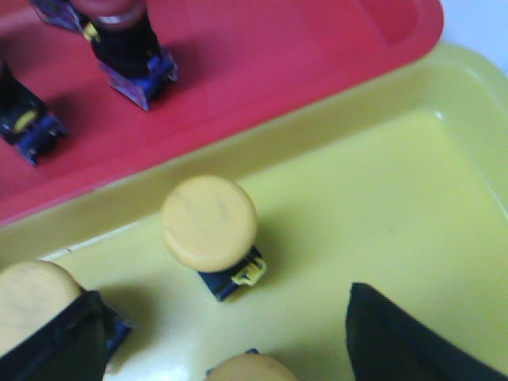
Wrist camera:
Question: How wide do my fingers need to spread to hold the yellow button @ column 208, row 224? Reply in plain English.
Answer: The span of the yellow button @ column 208, row 224 from edge to edge is 0.036 m.

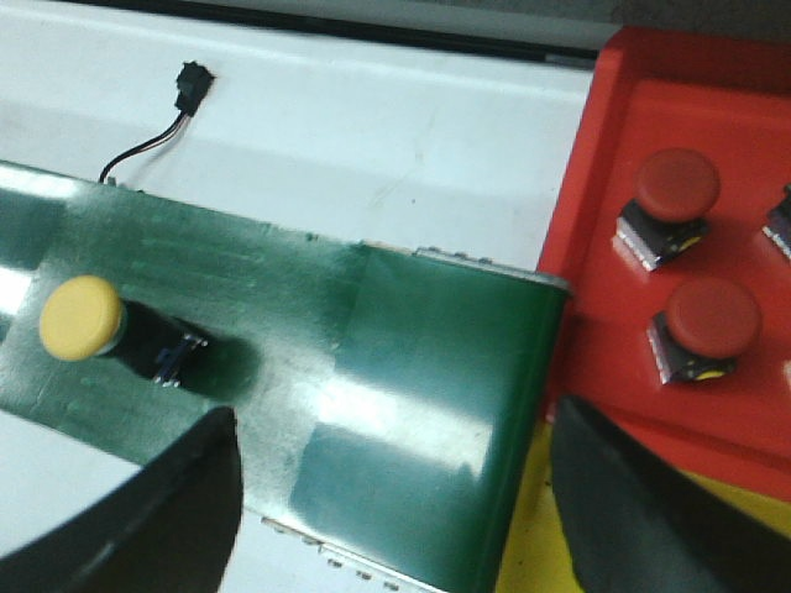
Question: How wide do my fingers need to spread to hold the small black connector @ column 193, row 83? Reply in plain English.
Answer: The span of the small black connector @ column 193, row 83 from edge to edge is 0.023 m.

